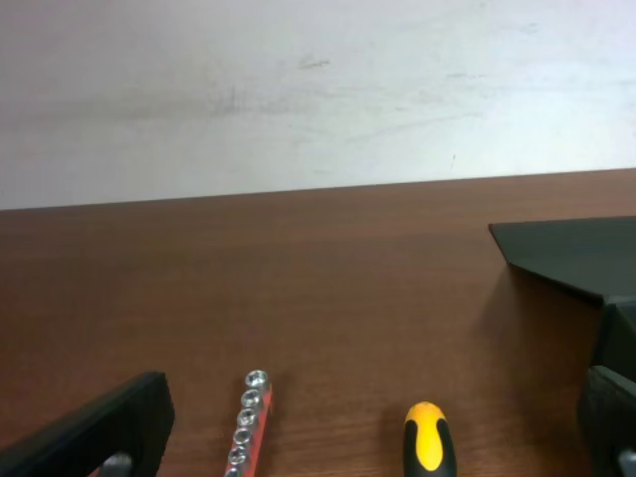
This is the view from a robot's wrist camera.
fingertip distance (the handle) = 16.1 centimetres
